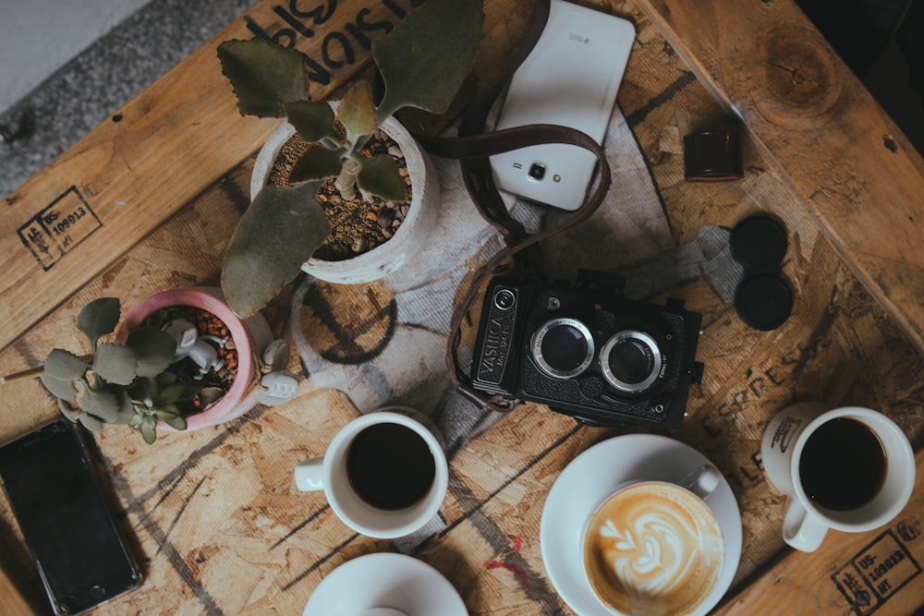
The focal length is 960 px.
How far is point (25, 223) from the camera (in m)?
0.66
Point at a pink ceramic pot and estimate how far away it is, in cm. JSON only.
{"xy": [239, 338], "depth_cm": 60.8}
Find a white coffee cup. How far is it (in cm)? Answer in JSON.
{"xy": [382, 473], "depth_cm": 67.5}
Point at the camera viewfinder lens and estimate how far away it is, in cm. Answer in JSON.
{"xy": [563, 347], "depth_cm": 62.0}
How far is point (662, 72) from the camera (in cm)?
66.8
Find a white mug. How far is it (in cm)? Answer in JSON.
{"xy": [857, 483], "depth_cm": 64.3}
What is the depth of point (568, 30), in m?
0.67
